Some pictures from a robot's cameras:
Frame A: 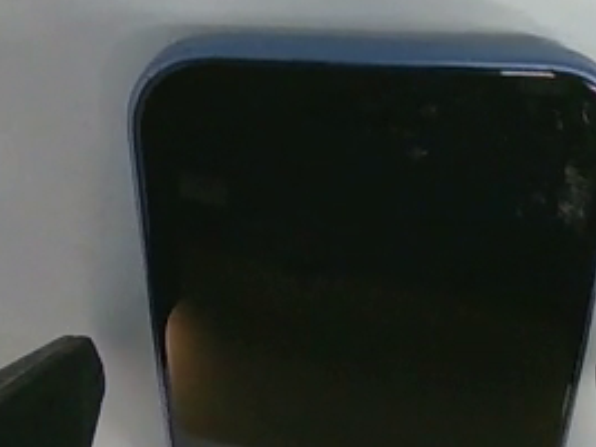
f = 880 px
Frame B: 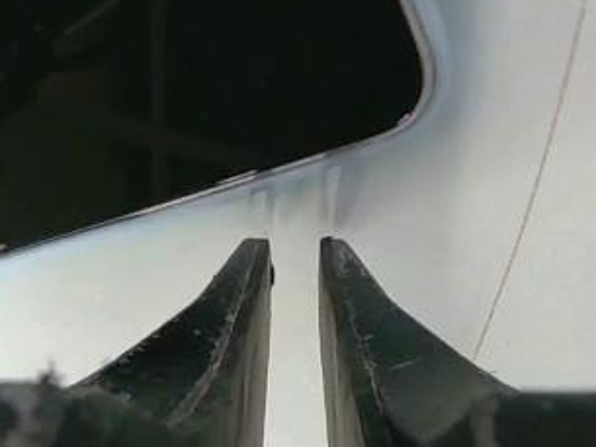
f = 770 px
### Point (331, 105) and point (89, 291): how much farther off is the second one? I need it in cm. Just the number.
4.9

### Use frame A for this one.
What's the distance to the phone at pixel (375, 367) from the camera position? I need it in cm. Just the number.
15.0

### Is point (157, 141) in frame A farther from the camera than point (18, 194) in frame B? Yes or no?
No

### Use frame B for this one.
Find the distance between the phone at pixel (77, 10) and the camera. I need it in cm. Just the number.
13.2

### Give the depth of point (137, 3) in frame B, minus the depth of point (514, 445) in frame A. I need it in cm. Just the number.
-2.7

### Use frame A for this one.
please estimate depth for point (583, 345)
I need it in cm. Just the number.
14.5

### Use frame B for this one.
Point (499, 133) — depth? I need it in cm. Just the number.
14.0

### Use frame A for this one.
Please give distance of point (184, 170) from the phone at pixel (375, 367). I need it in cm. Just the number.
4.7

